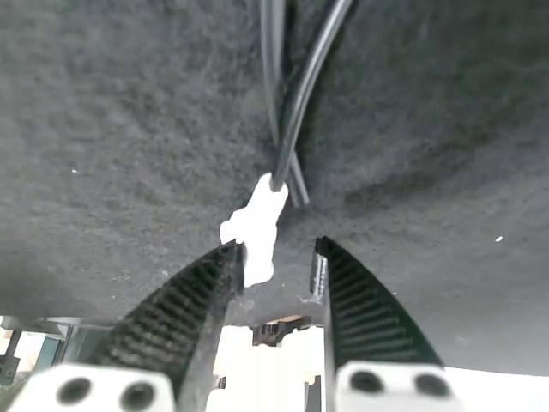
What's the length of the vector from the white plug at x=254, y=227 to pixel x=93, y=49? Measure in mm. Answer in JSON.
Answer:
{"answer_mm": 67}
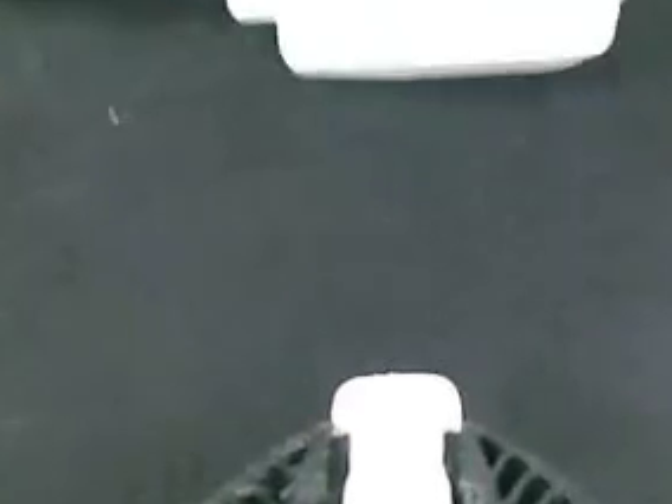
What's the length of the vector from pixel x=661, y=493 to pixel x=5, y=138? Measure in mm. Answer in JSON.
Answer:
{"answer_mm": 129}
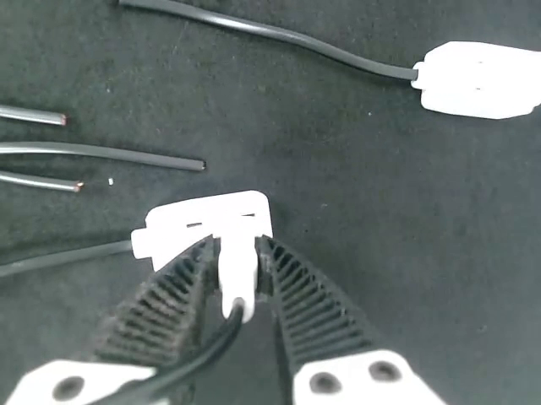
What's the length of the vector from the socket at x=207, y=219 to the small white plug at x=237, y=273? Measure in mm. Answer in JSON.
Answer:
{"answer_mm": 50}
